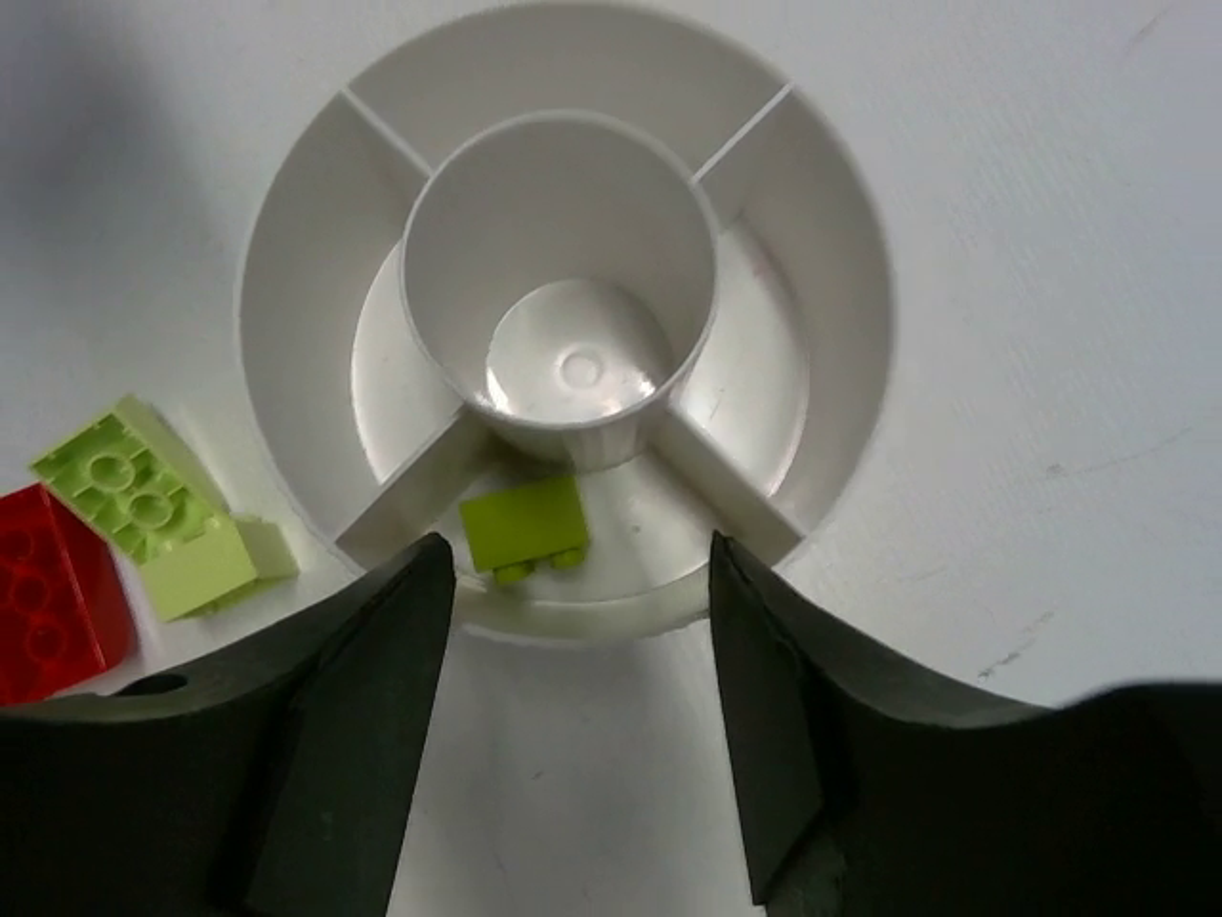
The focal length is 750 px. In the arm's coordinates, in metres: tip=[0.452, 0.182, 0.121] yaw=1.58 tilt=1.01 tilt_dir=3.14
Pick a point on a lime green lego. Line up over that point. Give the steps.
Lime green lego: at (531, 524)
Where the gripper would land: (583, 555)
Gap right in the image ≈ -0.014 m
Gap up in the image ≈ 0.008 m
Image right, in the arm's axes = (cos(yaw), sin(yaw)) = (cos(1.58), sin(1.58)) = (-0.009, 1.000)
Image up, in the arm's axes = (-sin(yaw), cos(yaw)) = (-1.000, -0.009)
Move = gap right * image right + gap up * image up = -0.014 * (-0.009, 1.000) + 0.008 * (-1.000, -0.009) = (-0.008, -0.014) m
Goal = tip + move = (0.452, 0.182) + (-0.008, -0.014) = (0.444, 0.168) m
Length of the move = sqrt((-0.008)^2 + (-0.014)^2) = 0.016 m
Lined up before moving (within 0.02 m)? 0.016 < 0.02, so yes
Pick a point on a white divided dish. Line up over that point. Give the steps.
White divided dish: at (625, 373)
Where the gripper would land: (583, 555)
Gap right in the image ≈ 0.012 m
Gap up in the image ≈ 0.058 m
Image right, in the arm's axes = (cos(yaw), sin(yaw)) = (cos(1.58), sin(1.58)) = (-0.009, 1.000)
Image up, in the arm's axes = (-sin(yaw), cos(yaw)) = (-1.000, -0.009)
Move = gap right * image right + gap up * image up = 0.012 * (-0.009, 1.000) + 0.058 * (-1.000, -0.009) = (-0.058, 0.011) m
Goal = tip + move = (0.452, 0.182) + (-0.058, 0.011) = (0.394, 0.193) m
Length of the move = sqrt((-0.058)^2 + 0.011^2) = 0.059 m
Lined up before moving (within 0.02 m)? 0.059 >= 0.02, so no
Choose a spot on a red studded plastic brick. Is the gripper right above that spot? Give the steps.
Red studded plastic brick: at (65, 616)
Where the gripper would land: (583, 555)
Gap right in the image ≈ -0.161 m
Gap up in the image ≈ -0.021 m
Image right, in the arm's axes = (cos(yaw), sin(yaw)) = (cos(1.58), sin(1.58)) = (-0.009, 1.000)
Image up, in the arm's axes = (-sin(yaw), cos(yaw)) = (-1.000, -0.009)
Move = gap right * image right + gap up * image up = -0.161 * (-0.009, 1.000) + (-0.021) * (-1.000, -0.009) = (0.022, -0.161) m
Goal = tip + move = (0.452, 0.182) + (0.022, -0.161) = (0.474, 0.021) m
Length of the move = sqrt(0.022^2 + (-0.161)^2) = 0.162 m
Lined up (within 0.02 m)? 0.162 >= 0.02, so no
